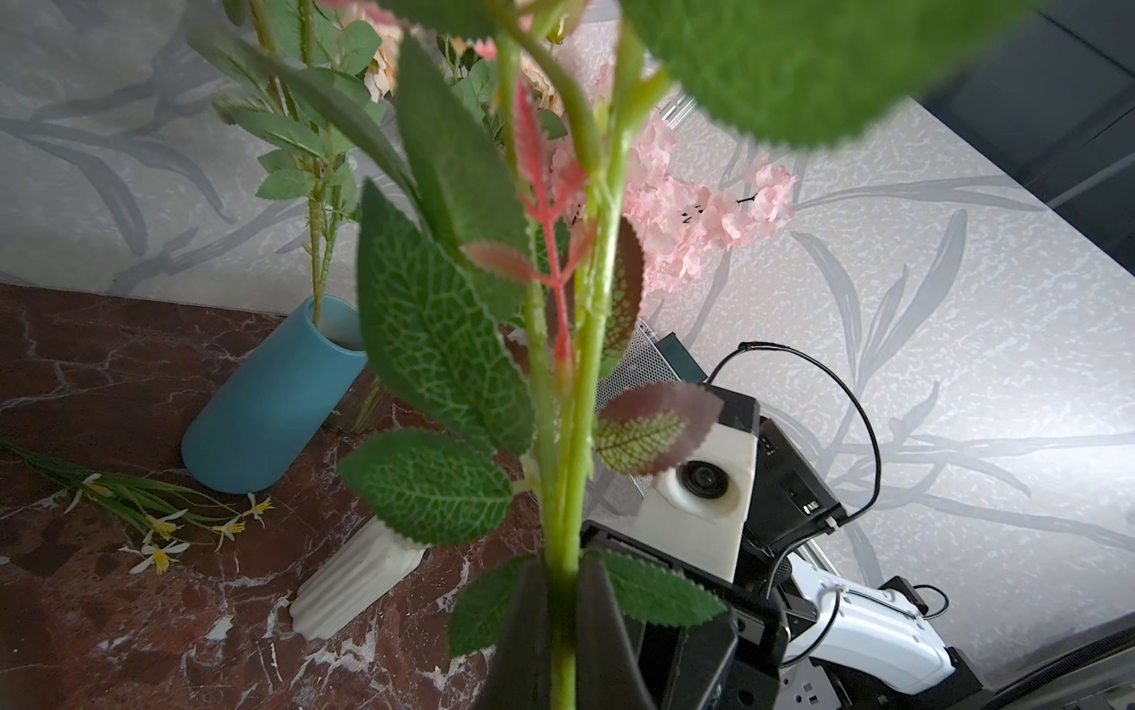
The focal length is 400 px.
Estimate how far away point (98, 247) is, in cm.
43.1
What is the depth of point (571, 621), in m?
0.086
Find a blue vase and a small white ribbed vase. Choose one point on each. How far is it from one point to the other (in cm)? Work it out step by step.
Blue vase: at (250, 432), depth ≈ 38.0 cm
Small white ribbed vase: at (376, 558), depth ≈ 34.8 cm
Difference across the image ≈ 16.7 cm
Depth difference = 38.0 - 34.8 = 3.2 cm
Distance = √(difference across the image² + depth difference²) = √(16.7² + 3.2²) = 17.0 cm
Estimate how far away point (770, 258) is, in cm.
75.1
